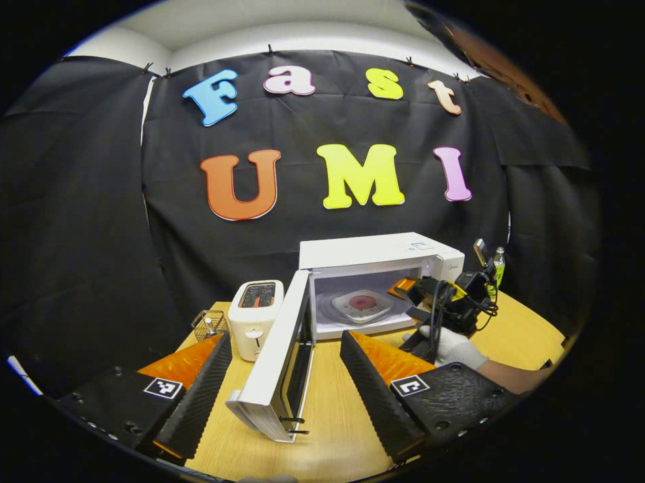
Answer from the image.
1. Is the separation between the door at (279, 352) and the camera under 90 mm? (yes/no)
no
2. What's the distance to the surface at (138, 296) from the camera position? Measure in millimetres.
Close to 538 mm.
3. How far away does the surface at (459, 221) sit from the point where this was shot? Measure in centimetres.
Estimated at 82.6 cm.
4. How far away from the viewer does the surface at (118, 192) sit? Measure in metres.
The surface at (118, 192) sits about 0.473 m away.
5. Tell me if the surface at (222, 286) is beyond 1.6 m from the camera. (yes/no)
no
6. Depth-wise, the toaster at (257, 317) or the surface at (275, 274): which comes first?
I'd say the toaster at (257, 317).
